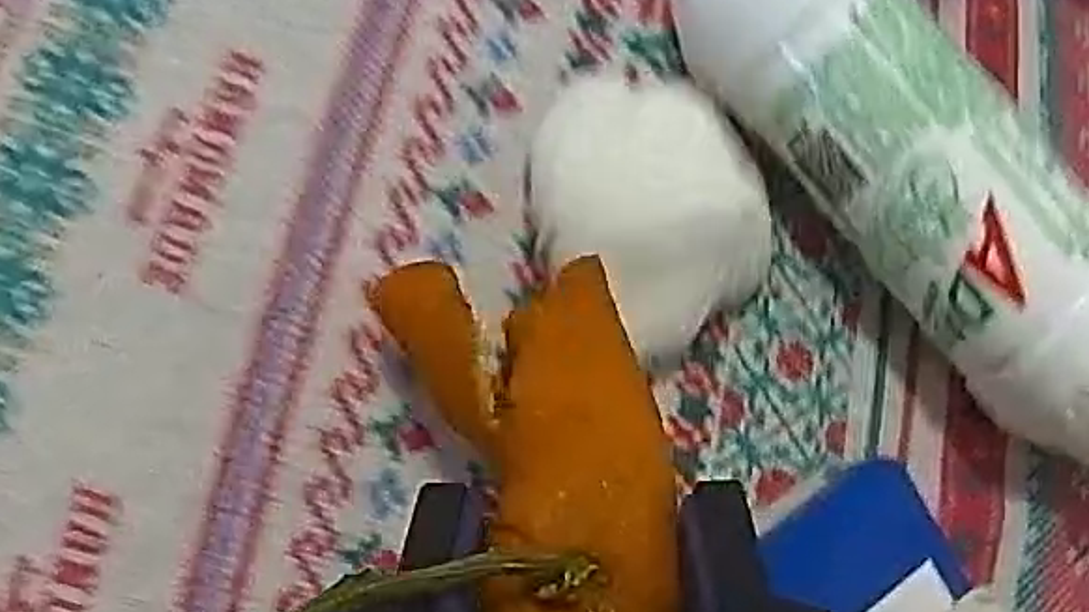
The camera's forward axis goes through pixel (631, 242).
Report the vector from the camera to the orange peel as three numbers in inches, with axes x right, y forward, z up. [-0.1, 4.7, -0.8]
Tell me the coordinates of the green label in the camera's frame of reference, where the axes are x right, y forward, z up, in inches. [2.0, 7.1, 0.3]
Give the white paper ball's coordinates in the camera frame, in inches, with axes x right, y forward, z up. [0.3, 7.2, 0.3]
